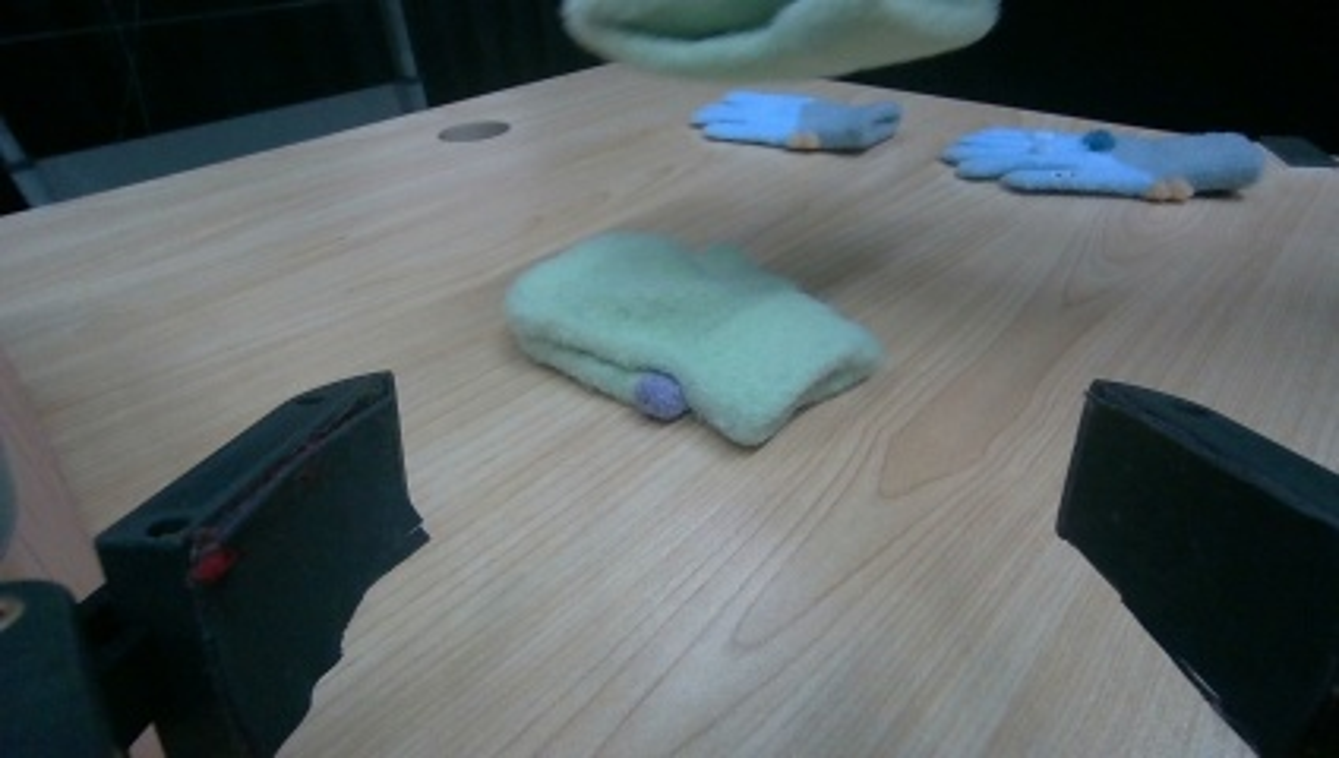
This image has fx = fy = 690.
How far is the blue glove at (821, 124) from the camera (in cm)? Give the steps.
Physical size ~ 12.7 cm
Edges: (696, 115), (895, 130)
Apparent size = sqrt((895 - 696)**2 + (130 - 115)**2) = 200 px
Depth = focal length * physical size / apparent size = 690 * 12.7 / 200 = 43.8 cm
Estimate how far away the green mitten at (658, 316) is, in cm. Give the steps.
Physical size ~ 10.5 cm
Edges: (548, 263), (827, 397)
Apparent size = sqrt((827 - 548)**2 + (397 - 263)**2) = 310 px
Depth = focal length * physical size / apparent size = 690 * 10.5 / 310 = 23.4 cm
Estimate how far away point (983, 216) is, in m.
0.317
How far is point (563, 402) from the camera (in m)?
0.217
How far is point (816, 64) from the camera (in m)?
0.183
